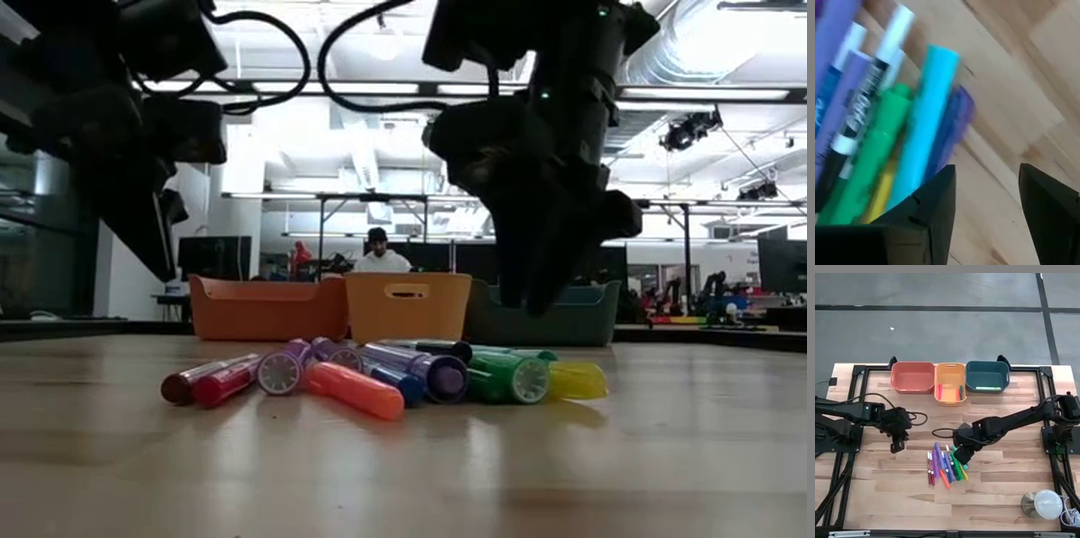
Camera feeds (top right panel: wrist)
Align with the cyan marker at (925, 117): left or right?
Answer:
Left.
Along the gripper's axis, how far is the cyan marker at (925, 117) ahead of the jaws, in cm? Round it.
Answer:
Roughly 3 cm.
